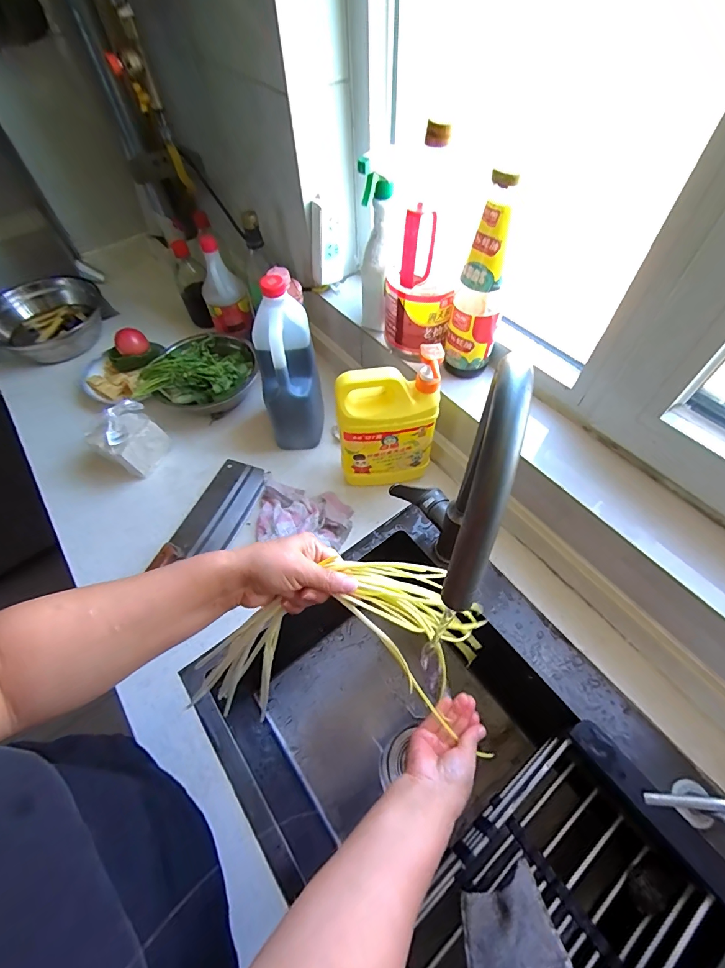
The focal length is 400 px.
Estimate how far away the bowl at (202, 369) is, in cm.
77.2
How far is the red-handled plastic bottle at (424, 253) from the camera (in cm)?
55.2
